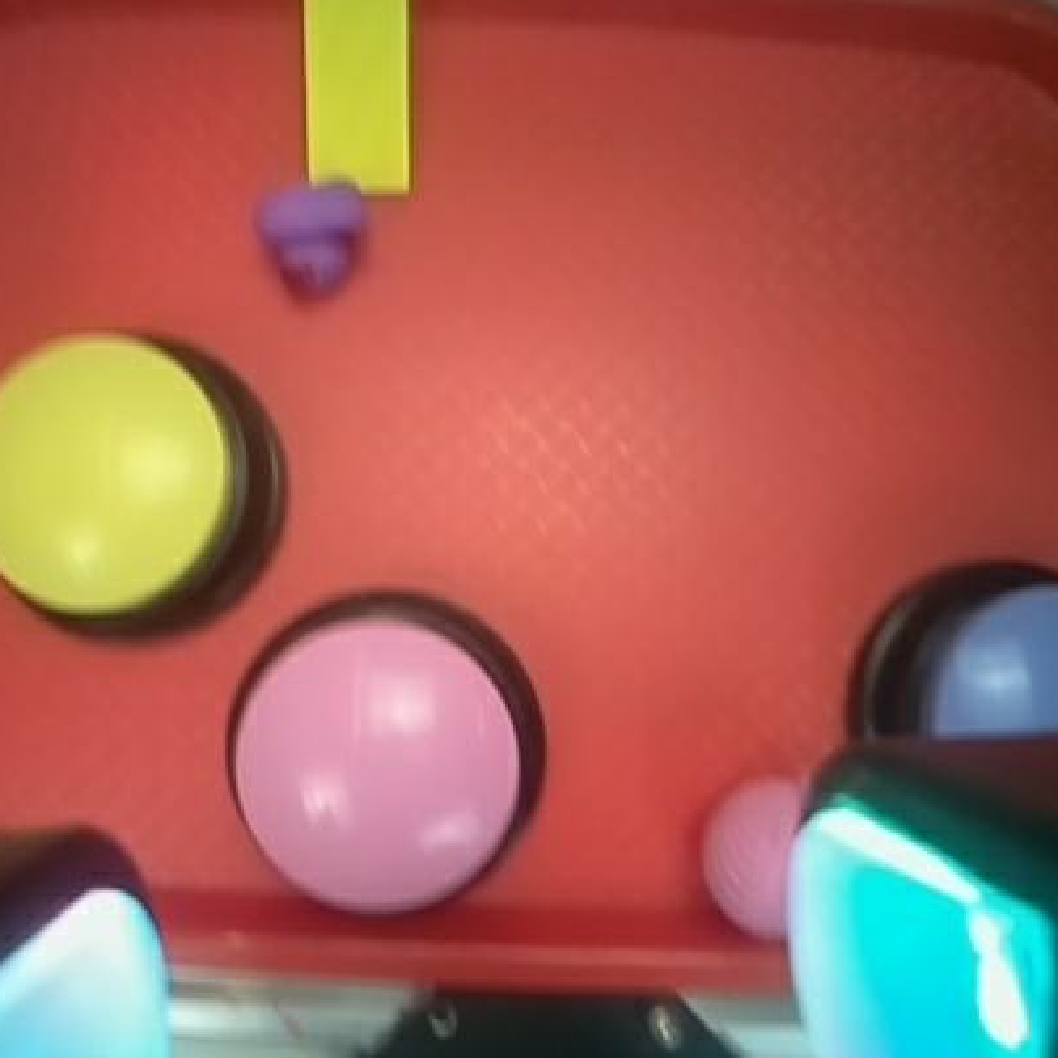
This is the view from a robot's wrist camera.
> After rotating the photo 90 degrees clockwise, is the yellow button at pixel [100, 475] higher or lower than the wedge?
Higher.
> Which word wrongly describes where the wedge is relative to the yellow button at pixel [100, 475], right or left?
Left.
